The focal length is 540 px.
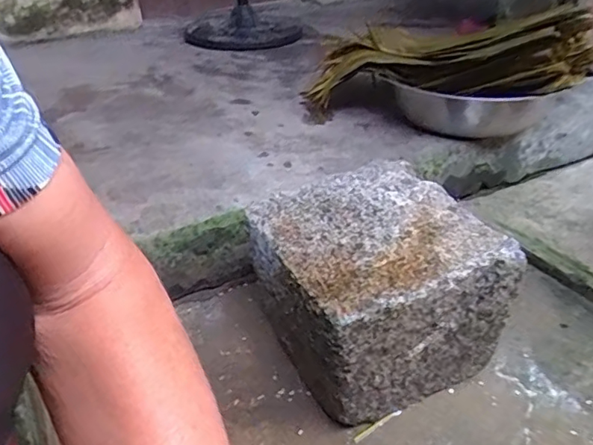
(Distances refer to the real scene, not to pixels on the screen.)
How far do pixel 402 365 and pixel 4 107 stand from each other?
57.8cm

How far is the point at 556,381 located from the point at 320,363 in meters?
0.376

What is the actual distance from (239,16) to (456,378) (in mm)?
1360

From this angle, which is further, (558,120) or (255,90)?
(255,90)

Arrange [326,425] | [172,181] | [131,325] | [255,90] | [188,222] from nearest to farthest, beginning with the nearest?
[131,325], [326,425], [188,222], [172,181], [255,90]

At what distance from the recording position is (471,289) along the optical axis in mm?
677

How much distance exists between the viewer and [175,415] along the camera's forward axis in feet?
0.900

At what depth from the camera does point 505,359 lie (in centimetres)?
85.4

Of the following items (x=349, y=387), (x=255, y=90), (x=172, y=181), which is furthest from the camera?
(x=255, y=90)

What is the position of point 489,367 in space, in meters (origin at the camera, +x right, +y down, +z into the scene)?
(0.296, 0.223, 0.830)

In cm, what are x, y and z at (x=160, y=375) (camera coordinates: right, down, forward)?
(-7.0, 7.9, 28.0)

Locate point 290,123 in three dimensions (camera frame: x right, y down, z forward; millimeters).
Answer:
(-14, -218, 1194)

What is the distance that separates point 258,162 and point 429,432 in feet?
1.939

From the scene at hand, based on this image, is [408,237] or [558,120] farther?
[558,120]

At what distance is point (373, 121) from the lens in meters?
1.216

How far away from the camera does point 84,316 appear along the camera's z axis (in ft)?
0.923

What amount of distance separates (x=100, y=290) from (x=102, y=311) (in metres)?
0.012

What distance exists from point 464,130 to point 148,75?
34.87 inches

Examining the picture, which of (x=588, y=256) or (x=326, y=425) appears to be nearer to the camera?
(x=326, y=425)

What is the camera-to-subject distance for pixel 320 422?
0.767m

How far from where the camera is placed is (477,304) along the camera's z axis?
2.289 feet

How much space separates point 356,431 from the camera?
0.743 meters

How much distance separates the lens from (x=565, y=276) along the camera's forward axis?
3.232ft
